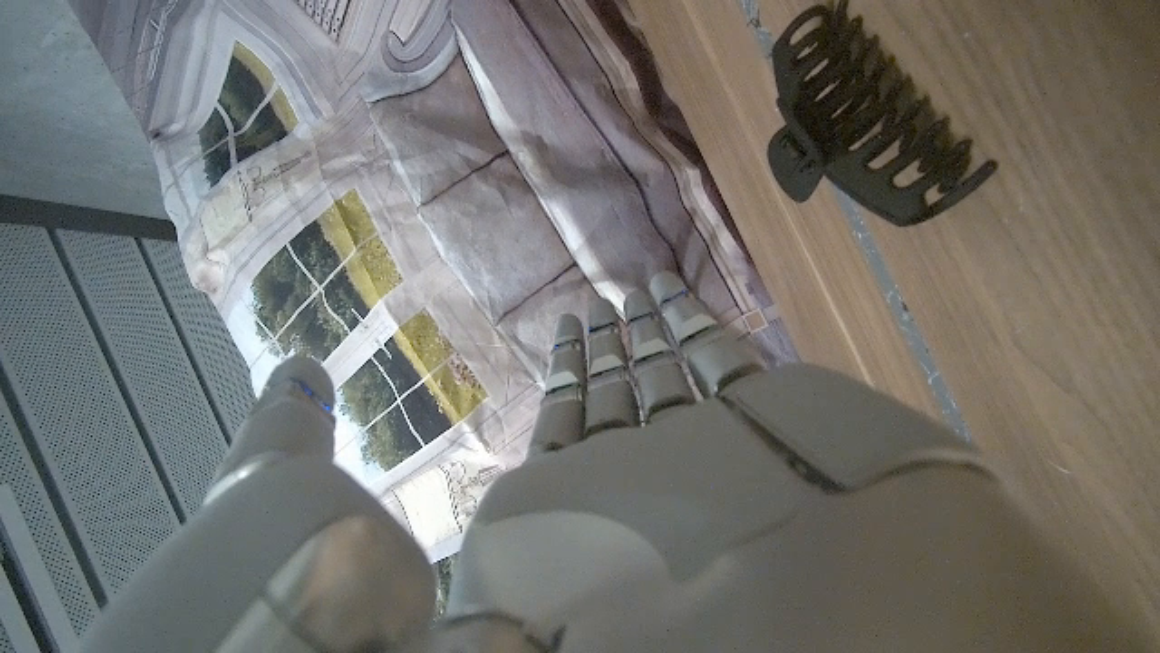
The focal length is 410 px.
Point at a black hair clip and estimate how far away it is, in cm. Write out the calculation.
Pixel: (852, 138)
Edge pixels: (773, 50), (928, 218)
Size in the image = √((928 - 773)² + (218 - 50)²) = 229 px
Physical size ≈ 10.5 cm
Distance = focal length · physical size / size in the image = 410 · 10.5 / 229 = 18.8 cm
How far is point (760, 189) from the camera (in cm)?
40.1
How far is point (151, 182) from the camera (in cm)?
128.9
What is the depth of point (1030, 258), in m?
0.163
